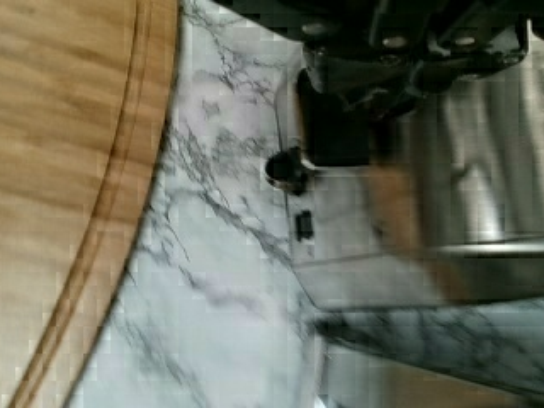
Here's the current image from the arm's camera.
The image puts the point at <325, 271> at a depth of 27.0 cm.
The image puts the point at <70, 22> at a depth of 31.8 cm.
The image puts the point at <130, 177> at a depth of 31.2 cm.
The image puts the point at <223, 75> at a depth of 35.7 cm.
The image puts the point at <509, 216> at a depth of 17.8 cm.
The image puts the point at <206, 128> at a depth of 34.8 cm.
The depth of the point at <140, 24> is 33.0 cm.
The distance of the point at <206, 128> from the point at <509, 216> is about 21.7 cm.
